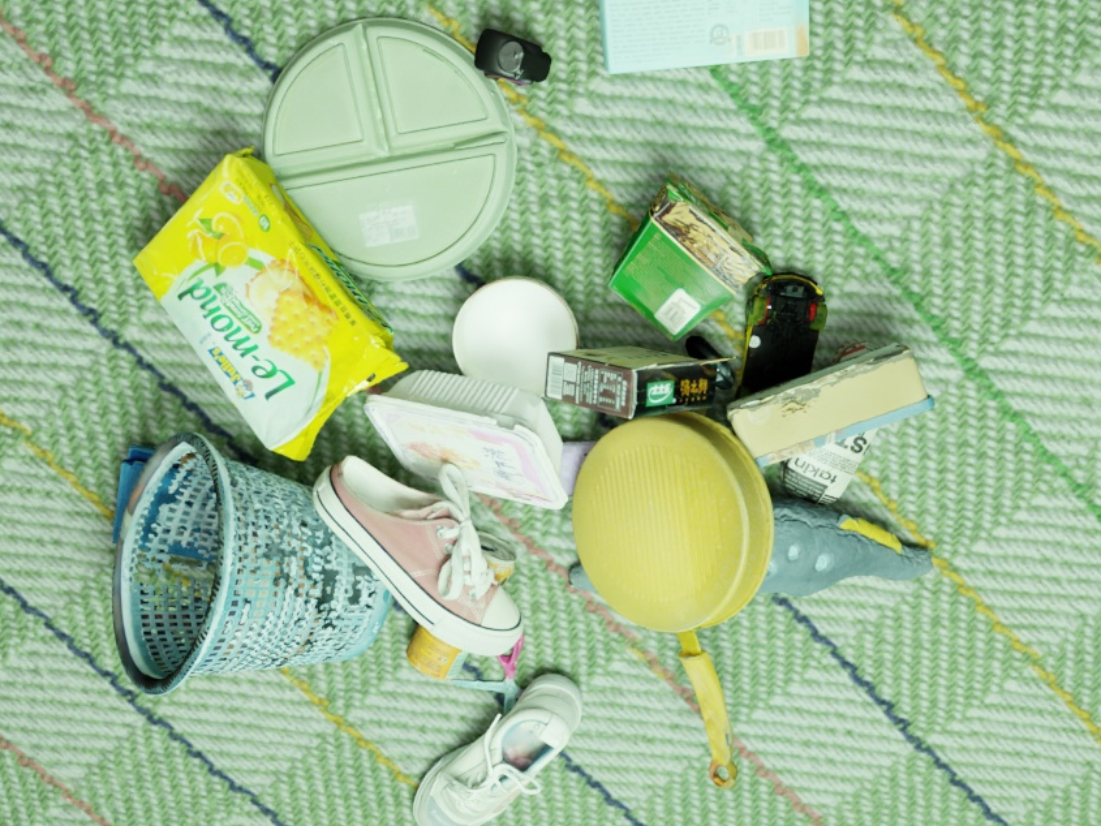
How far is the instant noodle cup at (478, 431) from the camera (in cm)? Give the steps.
Edges: (364, 407), (562, 457)
Real span: about 18.5 cm
Apparent span = sqrt((562 - 364)^2 + (457 - 407)^2) = 204 px
Focal length: about 1200 px
Depth = focal length * real span / apparent span = 1200 * 18.5 / 204 = 108.8 cm
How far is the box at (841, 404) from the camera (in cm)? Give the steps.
Edges: (736, 435), (919, 371)
Real span: about 17.0 cm
Apparent span = sqrt((919 - 736)^2 + (435 - 371)^2) = 194 px
Depth = focal length * real span / apparent span = 1200 * 17.0 / 194 = 105.2 cm
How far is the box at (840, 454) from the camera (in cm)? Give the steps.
Edges: (868, 343), (792, 494)
Real span: about 15.7 cm
Apparent span = sqrt((868 - 792)^2 + (494 - 343)^2) = 169 px
Depth = focal length * real span / apparent span = 1200 * 15.7 / 169 = 111.5 cm
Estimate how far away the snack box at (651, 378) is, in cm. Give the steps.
Edges: (545, 381), (736, 381)
Real span: about 16.5 cm
Apparent span = 736 - 545 = 191 px
Depth = focal length * real span / apparent span = 1200 * 16.5 / 191 = 103.7 cm
